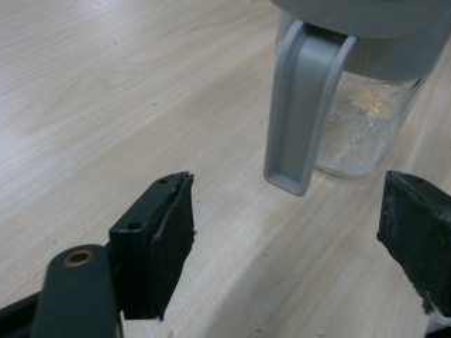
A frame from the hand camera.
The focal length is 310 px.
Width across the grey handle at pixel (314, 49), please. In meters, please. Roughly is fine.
0.02 meters

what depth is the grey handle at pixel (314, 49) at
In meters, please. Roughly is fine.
0.11 meters

